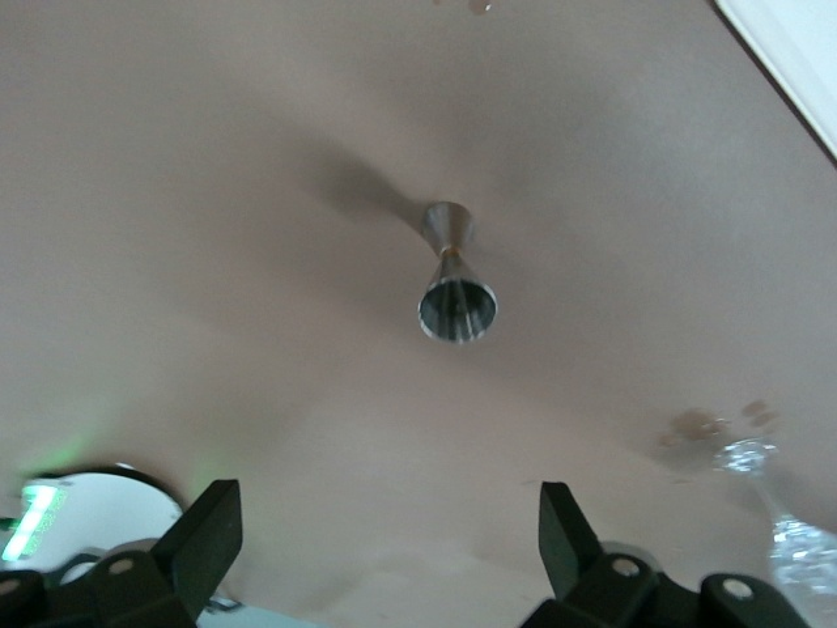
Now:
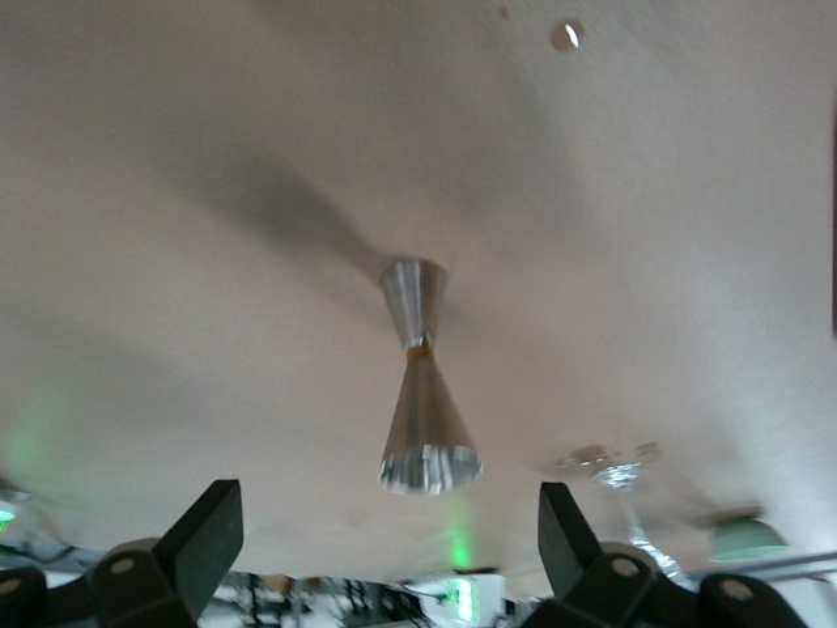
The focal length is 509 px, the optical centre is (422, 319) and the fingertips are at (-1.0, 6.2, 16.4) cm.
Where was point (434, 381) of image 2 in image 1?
[461, 268]
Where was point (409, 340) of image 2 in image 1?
[441, 249]
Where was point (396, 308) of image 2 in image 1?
[432, 236]
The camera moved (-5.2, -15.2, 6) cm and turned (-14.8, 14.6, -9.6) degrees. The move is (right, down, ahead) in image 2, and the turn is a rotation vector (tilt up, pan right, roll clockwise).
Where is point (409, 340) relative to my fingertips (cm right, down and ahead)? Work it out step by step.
Same point in image 1: (441, 249)
Lens distortion: small
Corrected for the turn = (441, 249) rotated by (14.8, -14.6, 9.6) degrees = (330, 97)
Disparity in y = 97 - 340 = -243 px
Pixels from centre = 97 - 319 = -222 px
Depth = (focal length · move down - pixels from centre · move ahead) / disparity = (509 · (-15.2) - (-222) · 6) / (-243) = (-7736.8 - (-1332)) / (-243) = -6404.8 / (-243) = 26.4 cm
Right of the camera = (x - centre x) · depth / focal length = (409 - 422) · 26.4 / 509 = -0.7 cm
Down from the camera = (y - centre y) · depth / focal length = (340 - 319) · 26.4 / 509 = 1.1 cm
Offset = (right, down, depth) - fingertips = (-0.7, 1.1, 26.4) - (-1.0, 6.2, 16.4) = (0.3, -5.1, 10.0) cm
Is that point where the fingertips would close? no
